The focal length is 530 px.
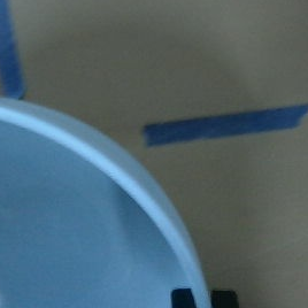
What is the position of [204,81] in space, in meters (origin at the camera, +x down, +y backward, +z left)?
(-0.032, -0.230, -0.022)

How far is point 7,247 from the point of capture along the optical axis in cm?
20.3

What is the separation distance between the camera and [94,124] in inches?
9.31

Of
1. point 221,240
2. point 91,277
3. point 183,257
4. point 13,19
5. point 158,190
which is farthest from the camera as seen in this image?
point 221,240

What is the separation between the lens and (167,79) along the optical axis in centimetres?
23.1

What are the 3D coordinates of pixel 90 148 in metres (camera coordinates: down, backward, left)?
(-0.002, -0.155, 0.019)

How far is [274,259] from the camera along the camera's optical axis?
0.25m

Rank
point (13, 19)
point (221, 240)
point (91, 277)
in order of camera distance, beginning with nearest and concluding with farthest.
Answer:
point (91, 277), point (13, 19), point (221, 240)

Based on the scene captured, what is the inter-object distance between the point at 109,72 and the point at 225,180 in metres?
0.07

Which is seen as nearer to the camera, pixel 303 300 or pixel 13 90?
pixel 13 90

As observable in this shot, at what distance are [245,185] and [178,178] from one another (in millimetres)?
30

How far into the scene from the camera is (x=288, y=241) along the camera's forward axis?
247 mm

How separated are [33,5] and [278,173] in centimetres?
13.0

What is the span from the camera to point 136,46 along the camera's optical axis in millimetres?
228

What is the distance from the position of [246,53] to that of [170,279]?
101 mm

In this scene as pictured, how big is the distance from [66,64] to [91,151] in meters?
0.09

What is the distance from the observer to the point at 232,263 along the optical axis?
0.25 meters

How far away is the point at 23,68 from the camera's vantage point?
0.759ft

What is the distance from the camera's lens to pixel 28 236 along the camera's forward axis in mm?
202

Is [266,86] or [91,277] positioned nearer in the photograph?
[91,277]

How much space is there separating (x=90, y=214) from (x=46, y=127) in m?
0.05

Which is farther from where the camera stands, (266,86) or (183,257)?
(266,86)

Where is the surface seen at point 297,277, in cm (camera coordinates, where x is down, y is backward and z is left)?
(5.8, -25.1, -6.7)
